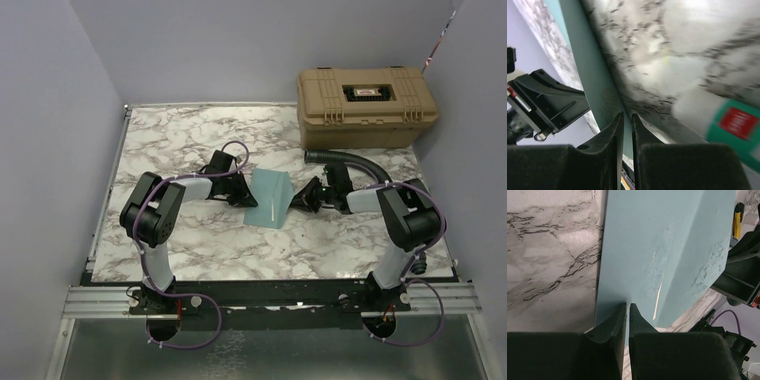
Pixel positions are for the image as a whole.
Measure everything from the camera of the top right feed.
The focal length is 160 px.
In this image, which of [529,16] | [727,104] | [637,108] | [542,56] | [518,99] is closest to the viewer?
[727,104]

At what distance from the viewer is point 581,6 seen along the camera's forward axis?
4.98 inches

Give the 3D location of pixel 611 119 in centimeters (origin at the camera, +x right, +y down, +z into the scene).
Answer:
(-2.3, 2.5, 16.1)

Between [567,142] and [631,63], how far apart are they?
78.2 centimetres

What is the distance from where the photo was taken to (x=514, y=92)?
222 millimetres

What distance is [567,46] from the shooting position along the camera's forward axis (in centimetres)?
25.2

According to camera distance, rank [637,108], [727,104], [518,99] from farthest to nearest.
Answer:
[518,99], [637,108], [727,104]

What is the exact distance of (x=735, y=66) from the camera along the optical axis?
0.180ft

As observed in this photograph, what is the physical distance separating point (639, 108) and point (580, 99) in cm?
12.1

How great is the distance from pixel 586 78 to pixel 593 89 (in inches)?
0.45

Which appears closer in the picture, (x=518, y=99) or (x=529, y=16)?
(x=518, y=99)

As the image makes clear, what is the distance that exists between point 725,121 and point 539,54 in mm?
753

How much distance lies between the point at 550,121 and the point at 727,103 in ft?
0.80

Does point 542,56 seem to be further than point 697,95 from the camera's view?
Yes

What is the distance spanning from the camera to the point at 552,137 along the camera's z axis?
73.5 cm

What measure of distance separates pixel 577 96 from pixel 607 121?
0.308 ft

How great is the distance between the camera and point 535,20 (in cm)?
37.2

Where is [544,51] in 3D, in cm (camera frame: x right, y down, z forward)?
(-35.0, -17.2, 61.5)

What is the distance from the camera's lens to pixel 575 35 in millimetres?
129

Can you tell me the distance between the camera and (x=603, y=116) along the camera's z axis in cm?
15.9

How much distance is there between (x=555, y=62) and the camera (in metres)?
0.51

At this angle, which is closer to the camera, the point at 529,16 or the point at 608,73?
the point at 608,73

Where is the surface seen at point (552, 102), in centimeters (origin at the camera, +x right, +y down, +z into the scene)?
(-12.4, 1.2, 23.8)
